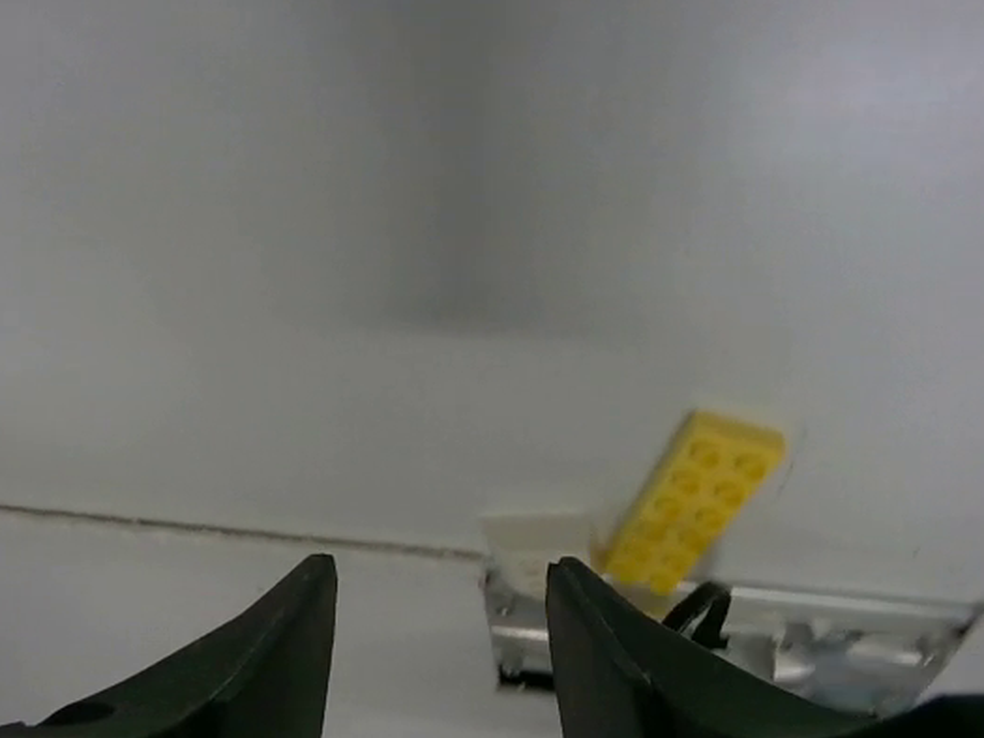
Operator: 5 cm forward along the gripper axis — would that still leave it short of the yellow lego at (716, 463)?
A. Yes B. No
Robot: A.
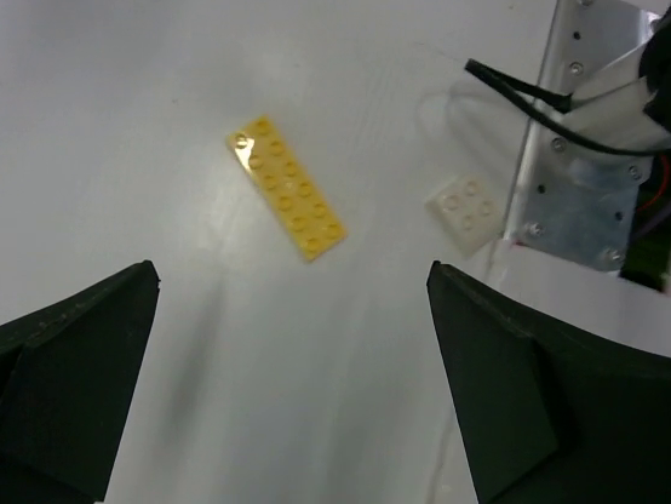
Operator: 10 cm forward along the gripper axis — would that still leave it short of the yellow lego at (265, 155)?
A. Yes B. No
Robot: A.
